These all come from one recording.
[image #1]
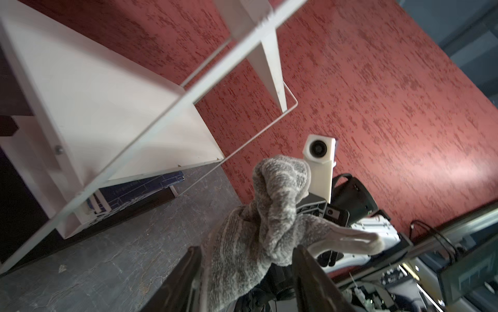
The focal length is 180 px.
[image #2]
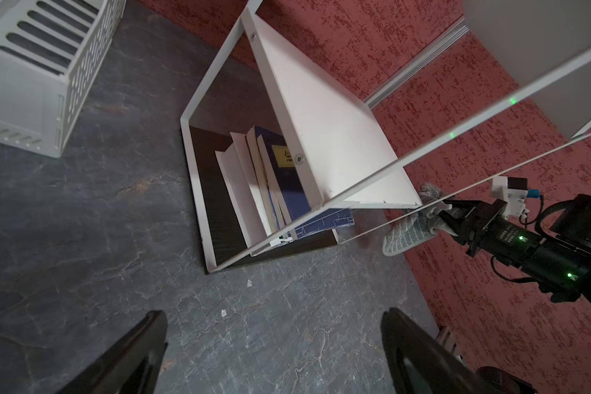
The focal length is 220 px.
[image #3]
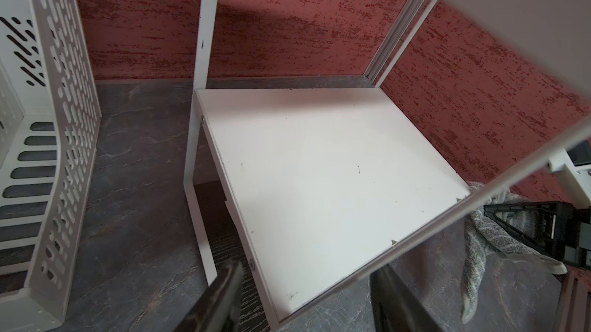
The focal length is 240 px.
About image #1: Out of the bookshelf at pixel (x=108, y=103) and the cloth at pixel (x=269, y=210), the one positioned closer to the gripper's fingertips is the cloth.
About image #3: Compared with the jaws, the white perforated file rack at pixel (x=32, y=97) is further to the left in the image.
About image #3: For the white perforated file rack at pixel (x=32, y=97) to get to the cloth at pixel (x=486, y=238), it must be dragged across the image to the right.
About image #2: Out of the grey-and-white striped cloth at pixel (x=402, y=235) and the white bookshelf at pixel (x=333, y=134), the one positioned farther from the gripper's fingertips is the grey-and-white striped cloth.
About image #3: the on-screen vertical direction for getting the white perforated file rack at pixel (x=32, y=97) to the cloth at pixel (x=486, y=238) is down
